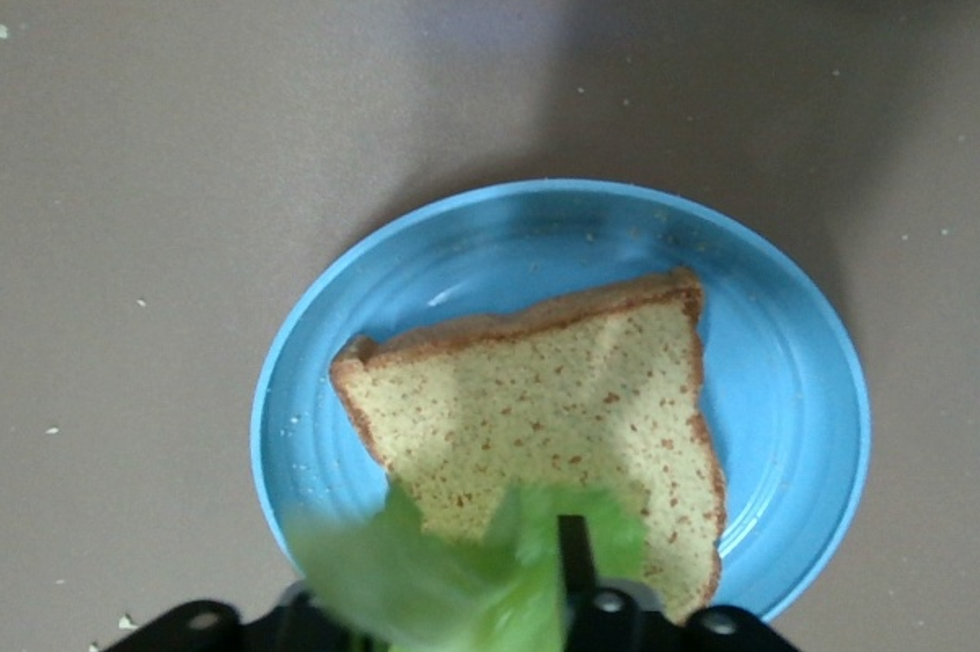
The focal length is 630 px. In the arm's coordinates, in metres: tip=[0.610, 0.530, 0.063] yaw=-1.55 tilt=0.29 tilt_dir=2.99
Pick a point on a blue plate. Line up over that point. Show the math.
Blue plate: at (783, 352)
Going straight down, the gripper lands at: (484, 551)
Offset right in the image ≈ 0.093 m
Offset up in the image ≈ 0.029 m
Image right, in the arm's axes = (cos(yaw), sin(yaw)) = (cos(-1.55), sin(-1.55)) = (0.021, -1.000)
Image up, in the arm's axes = (-sin(yaw), cos(yaw)) = (1.000, 0.021)
Move = offset right · image right + offset up · image up = 0.093 · (0.021, -1.000) + 0.029 · (1.000, 0.021) = (0.031, -0.092) m
Goal = tip + move = (0.610, 0.530) + (0.031, -0.092) = (0.641, 0.438) m
Distance to move = √(0.031² + (-0.092)²) = 0.097 m
Lined up already (within 0.02 m)? 0.097 ≥ 0.02, so no
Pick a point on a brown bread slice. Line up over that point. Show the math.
Brown bread slice: at (555, 426)
Going straight down, the gripper lands at: (484, 551)
Offset right in the image ≈ 0.019 m
Offset up in the image ≈ 0.013 m
Image right, in the arm's axes = (cos(yaw), sin(yaw)) = (cos(-1.55), sin(-1.55)) = (0.021, -1.000)
Image up, in the arm's axes = (-sin(yaw), cos(yaw)) = (1.000, 0.021)
Move = offset right · image right + offset up · image up = 0.019 · (0.021, -1.000) + 0.013 · (1.000, 0.021) = (0.013, -0.019) m
Goal = tip + move = (0.610, 0.530) + (0.013, -0.019) = (0.623, 0.511) m
Distance to move = √(0.013² + (-0.019)²) = 0.023 m
Lined up already (within 0.02 m)? 0.023 ≥ 0.02, so no
